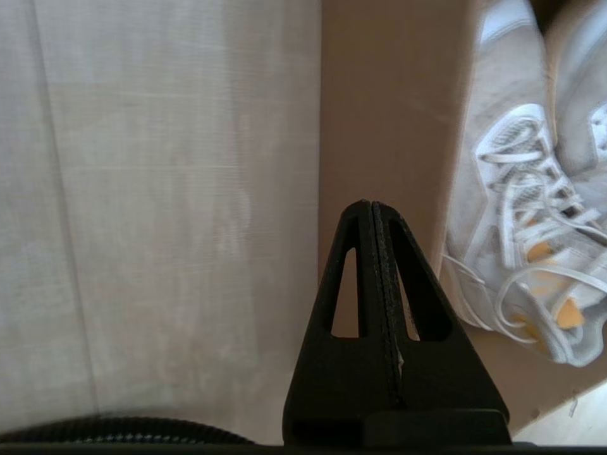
<question>Distance of point (116, 345) from the lens? (Unit: cm) No need to be exact.</question>
<answer>27 cm.</answer>
<question>need distance point (117, 367) to point (275, 369)
(Unit: cm) No need to be exact.</question>
<answer>12 cm.</answer>
<question>Give the depth of point (75, 327) relative to the camera. (Unit: cm) No need to be exact.</question>
<answer>25 cm.</answer>
<question>I'd like the distance from the camera to point (275, 369). (Unit: cm) No need to be exact.</question>
<answer>33 cm.</answer>
<question>Which has the larger depth value, point (60, 145) or point (317, 47)?</question>
<answer>Point (317, 47).</answer>
<question>What is the depth value of point (117, 367)? (Unit: cm) No need to be exact.</question>
<answer>27 cm.</answer>
